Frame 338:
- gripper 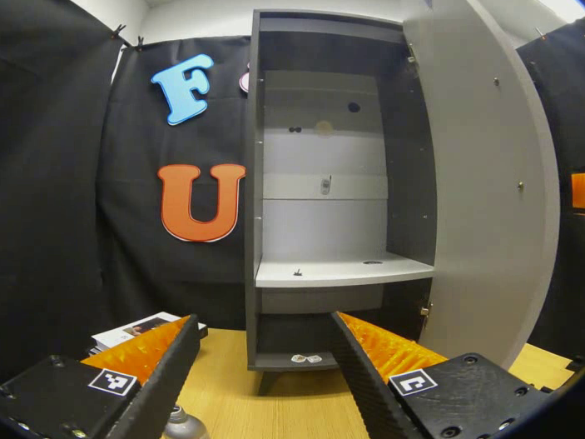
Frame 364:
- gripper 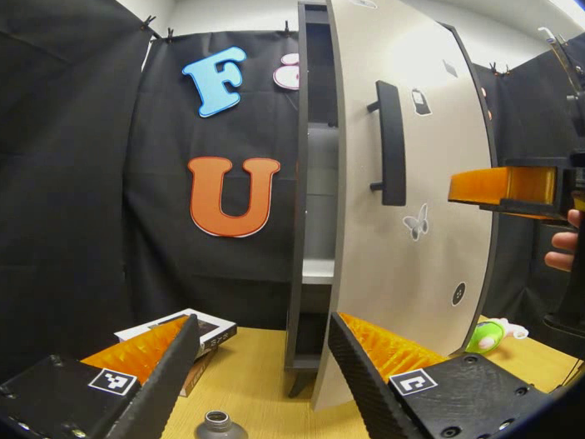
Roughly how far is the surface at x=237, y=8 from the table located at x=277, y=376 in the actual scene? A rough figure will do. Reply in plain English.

As the crow flies, the surface at x=237, y=8 to the table located at x=277, y=376 is 1.74 meters.

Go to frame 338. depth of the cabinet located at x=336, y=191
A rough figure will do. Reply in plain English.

The camera's distance to the cabinet located at x=336, y=191 comes out to 0.69 meters.

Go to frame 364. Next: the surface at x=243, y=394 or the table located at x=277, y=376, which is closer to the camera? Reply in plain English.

Measured from the camera, the closer of the surface at x=243, y=394 and the table located at x=277, y=376 is the surface at x=243, y=394.

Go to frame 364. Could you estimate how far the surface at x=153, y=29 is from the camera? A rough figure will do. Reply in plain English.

The z-distance from the camera to the surface at x=153, y=29 is 0.74 meters.

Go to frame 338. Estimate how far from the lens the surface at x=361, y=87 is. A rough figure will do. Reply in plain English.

The estimated depth of the surface at x=361, y=87 from the camera is 0.69 meters.

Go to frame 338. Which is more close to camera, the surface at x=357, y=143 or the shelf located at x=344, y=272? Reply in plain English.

Between the surface at x=357, y=143 and the shelf located at x=344, y=272, the lens is nearest to the shelf located at x=344, y=272.

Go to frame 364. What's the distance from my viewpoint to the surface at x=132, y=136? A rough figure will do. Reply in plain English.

The surface at x=132, y=136 sits 0.79 meters from the camera.

